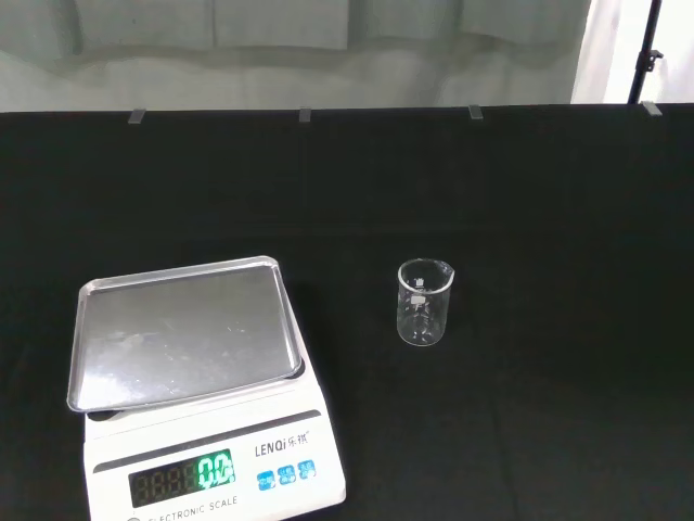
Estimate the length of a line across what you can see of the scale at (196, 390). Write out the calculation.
Real span ≈ 18.4 cm
Edges: (84, 414), (316, 381)
Span in the image = √((316 − 84)² + (414 − 381)²) = 234 px
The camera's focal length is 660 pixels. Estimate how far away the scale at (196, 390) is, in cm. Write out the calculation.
Distance = focal length × real span / span in the image = 660 × 18.4 / 234 = 51.9 cm
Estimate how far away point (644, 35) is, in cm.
122.4
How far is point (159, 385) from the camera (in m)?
0.54
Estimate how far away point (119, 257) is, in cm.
77.7
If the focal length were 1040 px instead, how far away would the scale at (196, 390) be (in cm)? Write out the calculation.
Distance = focal length × real span / span in the image = 1040 × 18.4 / 234 = 81.8 cm
